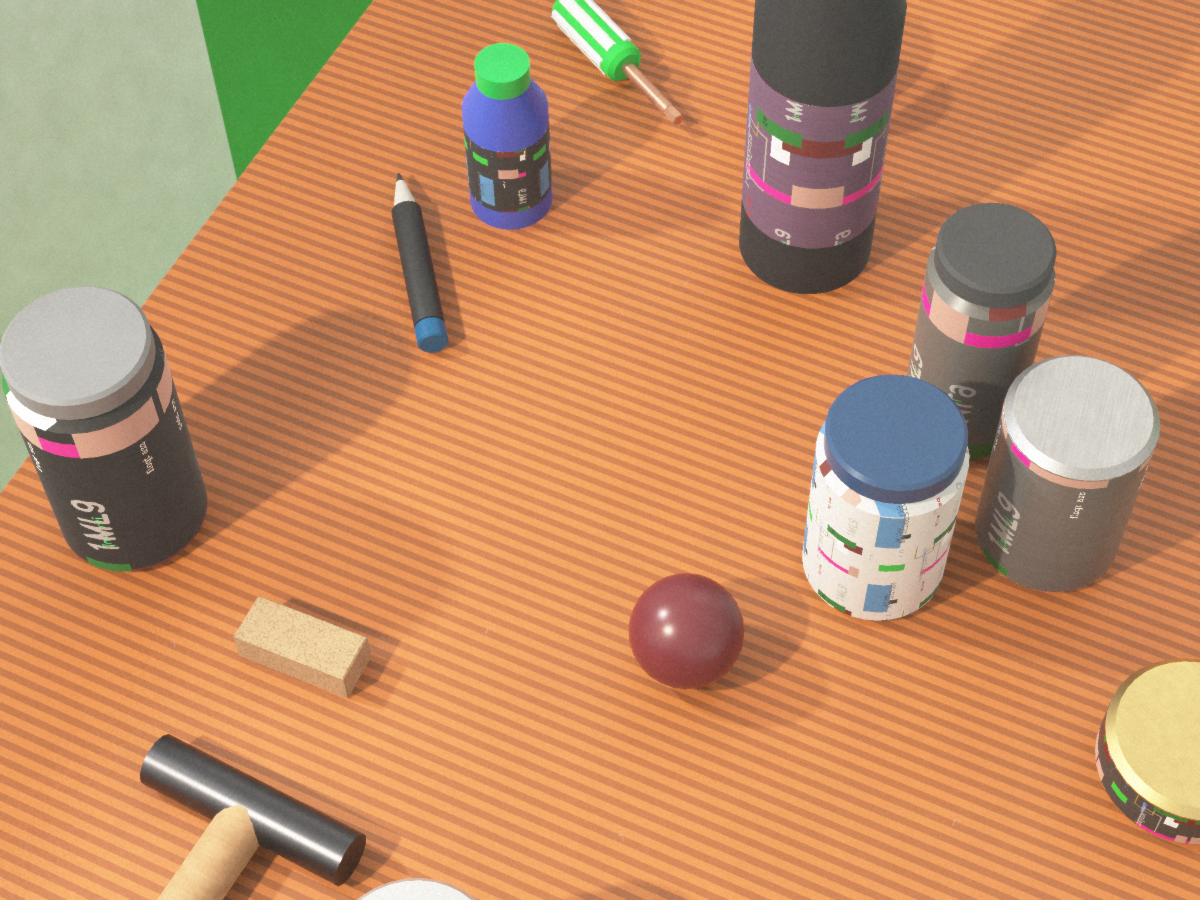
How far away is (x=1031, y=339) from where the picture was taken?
40.58 inches

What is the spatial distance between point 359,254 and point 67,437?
0.272 m

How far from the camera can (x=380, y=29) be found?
4.265 ft

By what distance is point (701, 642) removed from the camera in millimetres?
992

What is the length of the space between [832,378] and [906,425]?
6.71 inches

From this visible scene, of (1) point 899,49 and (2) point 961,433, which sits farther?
(1) point 899,49

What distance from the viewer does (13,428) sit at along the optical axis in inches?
70.05

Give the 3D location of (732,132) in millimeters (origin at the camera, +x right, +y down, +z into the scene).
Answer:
(79, -190, 1247)

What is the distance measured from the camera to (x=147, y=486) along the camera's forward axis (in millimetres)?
1019

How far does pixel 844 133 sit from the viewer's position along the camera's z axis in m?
1.070

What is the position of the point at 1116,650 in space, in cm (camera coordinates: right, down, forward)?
(25.9, 10.0, 104.3)

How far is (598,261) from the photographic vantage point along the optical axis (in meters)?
1.191

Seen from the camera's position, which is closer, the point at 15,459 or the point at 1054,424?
the point at 1054,424

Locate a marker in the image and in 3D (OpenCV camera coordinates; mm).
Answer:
(418, 271), at (-102, -100, 1166)

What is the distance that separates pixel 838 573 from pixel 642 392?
173mm

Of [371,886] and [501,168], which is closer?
[371,886]

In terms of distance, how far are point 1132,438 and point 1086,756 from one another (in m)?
0.157

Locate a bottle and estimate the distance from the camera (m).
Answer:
(507, 140), 1.144 m

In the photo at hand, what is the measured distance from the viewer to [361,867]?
982 mm
